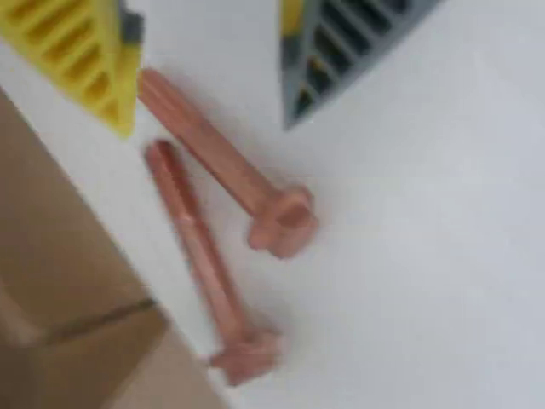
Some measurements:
the spot at pixel (186, 318) distance to camera:
7.3 inches.
camera-to-spot at pixel (129, 156) distance:
7.2 inches.
camera range to the spot at pixel (197, 316):
7.3 inches.
estimated 3D distance, the spot at pixel (129, 156) to the spot at pixel (186, 318):
3.2 inches.
